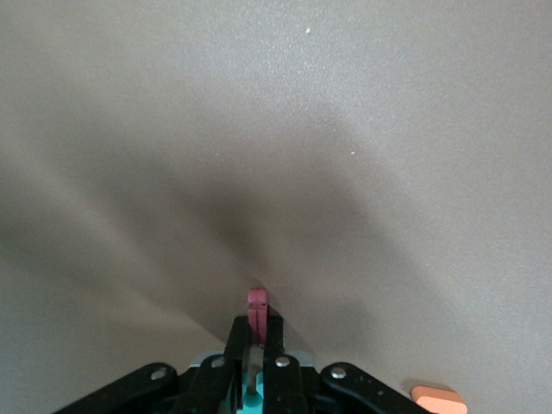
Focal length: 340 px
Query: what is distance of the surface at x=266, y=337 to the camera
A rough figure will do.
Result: 6 in.
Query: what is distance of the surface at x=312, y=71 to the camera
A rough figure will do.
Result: 5 in.
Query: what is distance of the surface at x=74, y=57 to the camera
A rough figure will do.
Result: 5 in.
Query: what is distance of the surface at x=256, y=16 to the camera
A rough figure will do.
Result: 5 in.
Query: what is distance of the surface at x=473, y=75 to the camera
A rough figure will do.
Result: 5 in.
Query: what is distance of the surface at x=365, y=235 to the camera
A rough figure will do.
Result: 6 in.
